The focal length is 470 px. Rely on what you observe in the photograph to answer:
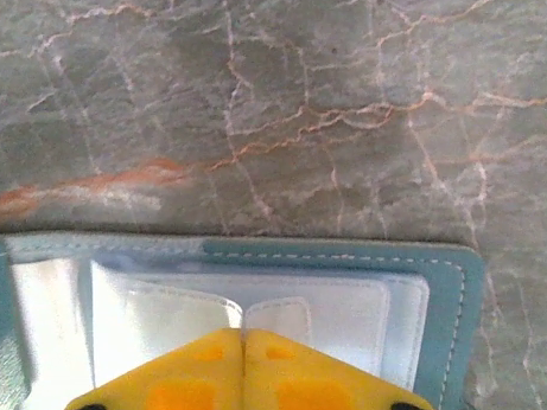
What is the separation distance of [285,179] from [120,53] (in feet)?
0.131

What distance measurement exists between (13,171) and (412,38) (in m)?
0.083

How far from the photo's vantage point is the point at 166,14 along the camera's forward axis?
8.0 cm

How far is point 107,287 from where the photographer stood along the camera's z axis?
4.06 inches

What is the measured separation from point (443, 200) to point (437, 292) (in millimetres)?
22

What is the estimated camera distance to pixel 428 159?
0.092 m

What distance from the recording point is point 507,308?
0.108 meters

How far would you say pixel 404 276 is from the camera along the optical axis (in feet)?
0.336

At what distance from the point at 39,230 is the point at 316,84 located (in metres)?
0.068

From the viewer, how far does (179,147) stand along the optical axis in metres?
0.092

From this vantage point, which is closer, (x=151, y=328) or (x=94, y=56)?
(x=94, y=56)

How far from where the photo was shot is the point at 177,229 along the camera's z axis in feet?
0.327

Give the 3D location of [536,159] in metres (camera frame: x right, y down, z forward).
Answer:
(0.051, -0.009, 0.092)

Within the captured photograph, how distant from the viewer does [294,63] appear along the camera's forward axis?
84 mm

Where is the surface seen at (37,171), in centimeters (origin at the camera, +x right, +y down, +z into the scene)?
(-5.0, -0.7, 9.4)

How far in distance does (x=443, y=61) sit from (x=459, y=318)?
0.057 metres

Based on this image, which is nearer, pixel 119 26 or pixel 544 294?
pixel 119 26

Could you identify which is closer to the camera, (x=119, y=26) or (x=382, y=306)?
(x=119, y=26)

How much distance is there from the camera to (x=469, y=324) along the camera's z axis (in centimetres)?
10.8

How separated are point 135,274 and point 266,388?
45 millimetres

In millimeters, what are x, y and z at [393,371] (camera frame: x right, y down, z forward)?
(28, 39, 112)
